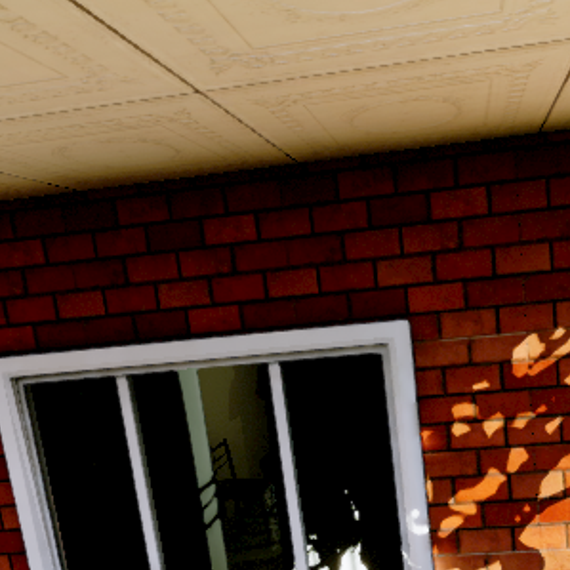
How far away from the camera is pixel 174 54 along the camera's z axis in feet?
5.05

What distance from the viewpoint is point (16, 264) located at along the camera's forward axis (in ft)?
10.3

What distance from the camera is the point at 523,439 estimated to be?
2475 mm

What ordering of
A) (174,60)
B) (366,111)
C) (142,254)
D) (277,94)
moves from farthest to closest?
1. (142,254)
2. (366,111)
3. (277,94)
4. (174,60)

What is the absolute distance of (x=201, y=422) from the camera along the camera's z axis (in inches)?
171

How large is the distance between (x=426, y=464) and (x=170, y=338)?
51.2 inches

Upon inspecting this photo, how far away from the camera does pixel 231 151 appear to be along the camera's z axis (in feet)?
8.12

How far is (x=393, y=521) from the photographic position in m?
2.80

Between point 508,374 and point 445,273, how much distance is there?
0.52m

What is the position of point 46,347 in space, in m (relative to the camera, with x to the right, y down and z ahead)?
(-1.08, 0.33, 3.11)

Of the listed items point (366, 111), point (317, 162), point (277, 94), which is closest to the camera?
point (277, 94)

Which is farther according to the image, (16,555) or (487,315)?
(16,555)

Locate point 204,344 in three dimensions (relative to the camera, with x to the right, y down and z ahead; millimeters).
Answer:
(-340, 285, 2858)

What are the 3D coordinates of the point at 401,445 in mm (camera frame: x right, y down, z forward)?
(522, 720, 2619)

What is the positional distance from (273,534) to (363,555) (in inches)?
123

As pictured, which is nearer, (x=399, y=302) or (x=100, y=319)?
(x=399, y=302)

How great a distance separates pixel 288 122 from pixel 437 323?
103cm

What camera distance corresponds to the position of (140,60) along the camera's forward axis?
156 centimetres

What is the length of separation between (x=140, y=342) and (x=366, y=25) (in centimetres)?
195

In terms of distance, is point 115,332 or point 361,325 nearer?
point 361,325

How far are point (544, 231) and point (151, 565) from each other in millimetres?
2428

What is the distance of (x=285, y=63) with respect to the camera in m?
1.62

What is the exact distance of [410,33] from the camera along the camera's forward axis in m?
1.46
